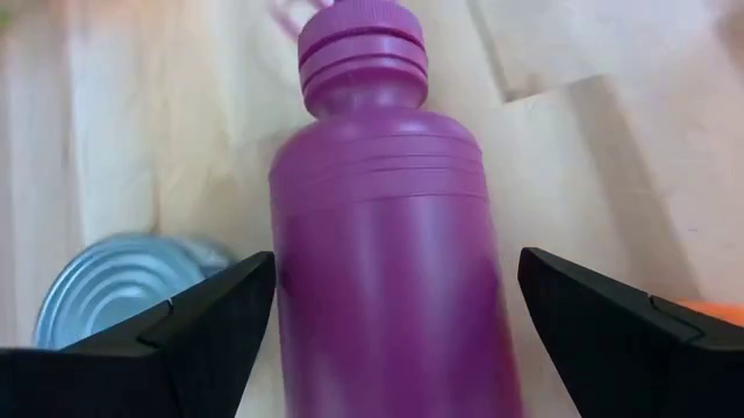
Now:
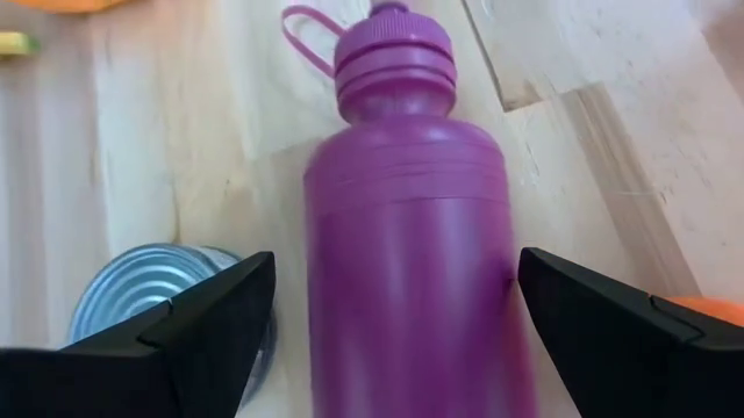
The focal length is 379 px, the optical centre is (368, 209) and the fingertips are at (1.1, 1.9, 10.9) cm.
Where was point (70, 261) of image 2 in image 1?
[40, 250]
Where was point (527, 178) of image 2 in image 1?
[526, 172]
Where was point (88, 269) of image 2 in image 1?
[59, 260]
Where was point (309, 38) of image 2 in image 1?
[300, 15]
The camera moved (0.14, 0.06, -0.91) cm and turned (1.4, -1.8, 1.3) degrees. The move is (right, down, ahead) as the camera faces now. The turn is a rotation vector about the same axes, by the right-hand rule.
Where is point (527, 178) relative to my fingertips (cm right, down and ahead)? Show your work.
In image 1: (526, 172)
Lens distortion: small
Corrected for the turn = (526, 172) rotated by (-1.4, 1.8, -1.3) degrees = (539, 177)
Shift in x = 539 − 527 = 12 px
Pixels from centre = 539 − 368 = 171 px
Depth = (focal length × move right − pixels from centre × move ahead) ÷ shift = (379 × 0.14 − 171 × (-0.91)) ÷ 12 = (53.06 − (-155.61)) ÷ 12 = 208.67 ÷ 12 = 17.4 cm
Right of the camera = (x − centre x) × depth ÷ focal length = (527 − 368) × 17.4 ÷ 379 = 7.3 cm
Down from the camera = (y − centre y) × depth ÷ focal length = (178 − 209) × 17.4 ÷ 379 = -1.4 cm
Offset = (right, down, depth) − fingertips = (7.3, -1.4, 17.4) − (1.1, 1.9, 10.9) = (6.2, -3.3, 6.5) cm
Between the fingers? no
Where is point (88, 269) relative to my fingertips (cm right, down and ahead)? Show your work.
In image 1: (59, 260)
Lens distortion: small
Corrected for the turn = (59, 260) rotated by (-1.4, 1.8, -1.3) degrees = (79, 275)
Shift in x = 79 − 88 = -9 px, too small to triangulate
Depth by eye ≈ 21.1 cm
Right of the camera ≈ -15.8 cm
Down from the camera ≈ 3.4 cm
Offset = (right, down, depth) − fingertips = (-15.8, 3.4, 21.1) − (1.1, 1.9, 10.9) = (-16.9, 1.5, 10.2) cm
Between the fingers? no
